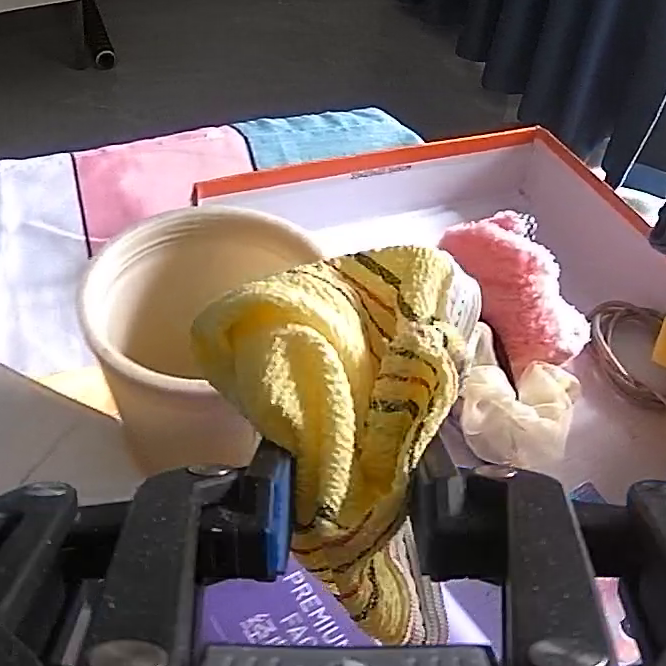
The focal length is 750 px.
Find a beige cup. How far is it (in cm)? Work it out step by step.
Position in the image: (145, 290)
Edges: (136, 458), (223, 207)
Span in pixels = sqrt((223 - 136)**2 + (458 - 207)**2) = 266 px
Physical span ~ 9.6 cm
Depth = focal length * physical span / span in pixels = 750 * 9.6 / 266 = 27.1 cm
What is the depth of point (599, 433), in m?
0.338
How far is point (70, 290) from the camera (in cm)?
37.2
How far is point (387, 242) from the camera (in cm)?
42.2
